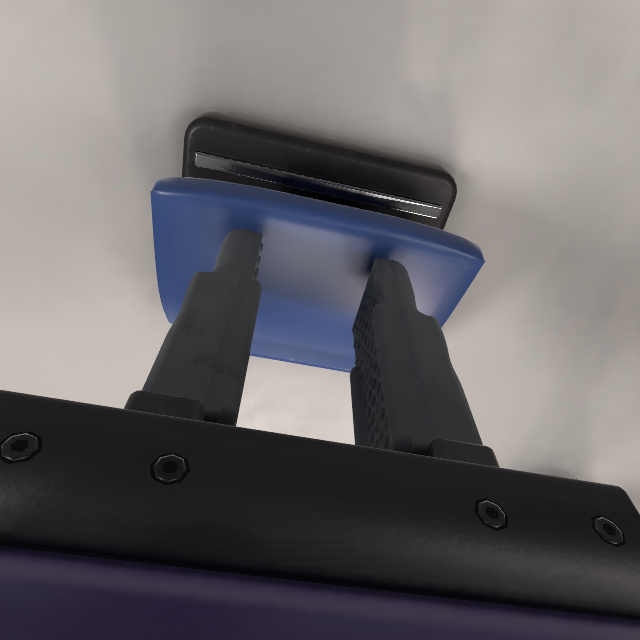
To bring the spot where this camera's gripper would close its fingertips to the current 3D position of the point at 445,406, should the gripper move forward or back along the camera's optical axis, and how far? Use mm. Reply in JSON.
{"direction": "back", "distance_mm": 58}

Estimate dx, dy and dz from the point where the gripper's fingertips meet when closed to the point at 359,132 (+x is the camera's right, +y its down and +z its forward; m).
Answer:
(0.020, -0.067, 0.047)

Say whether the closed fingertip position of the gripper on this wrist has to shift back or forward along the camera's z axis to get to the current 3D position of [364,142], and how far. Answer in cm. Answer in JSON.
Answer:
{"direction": "forward", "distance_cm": 4.9}

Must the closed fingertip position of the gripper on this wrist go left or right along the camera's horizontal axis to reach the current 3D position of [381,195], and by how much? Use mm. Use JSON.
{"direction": "right", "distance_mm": 28}

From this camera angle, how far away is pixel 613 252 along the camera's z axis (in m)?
0.232

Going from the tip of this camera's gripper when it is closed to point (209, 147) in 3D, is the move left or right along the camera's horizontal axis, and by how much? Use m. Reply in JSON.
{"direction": "left", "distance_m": 0.041}

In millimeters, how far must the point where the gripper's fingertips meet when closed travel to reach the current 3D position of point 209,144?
78

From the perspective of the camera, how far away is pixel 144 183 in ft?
0.698

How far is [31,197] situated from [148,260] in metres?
0.057

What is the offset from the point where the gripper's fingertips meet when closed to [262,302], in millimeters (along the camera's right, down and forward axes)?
(-18, 6, 22)

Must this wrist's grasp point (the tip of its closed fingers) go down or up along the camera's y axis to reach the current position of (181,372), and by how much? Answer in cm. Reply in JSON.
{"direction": "down", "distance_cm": 2.2}

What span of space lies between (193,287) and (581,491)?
0.086m

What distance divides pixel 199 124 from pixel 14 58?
77mm

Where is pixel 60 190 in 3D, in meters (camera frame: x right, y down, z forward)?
(-0.118, -0.059, 0.215)

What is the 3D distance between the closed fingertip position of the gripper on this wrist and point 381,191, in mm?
67

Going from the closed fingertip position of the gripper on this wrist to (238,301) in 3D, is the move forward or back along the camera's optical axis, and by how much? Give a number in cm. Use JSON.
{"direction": "back", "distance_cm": 4.3}

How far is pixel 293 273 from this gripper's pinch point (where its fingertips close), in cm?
1.1

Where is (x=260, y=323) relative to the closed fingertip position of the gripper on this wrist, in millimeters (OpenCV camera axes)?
(-21, 13, 36)

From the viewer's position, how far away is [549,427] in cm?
30.2

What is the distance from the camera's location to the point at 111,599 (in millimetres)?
45
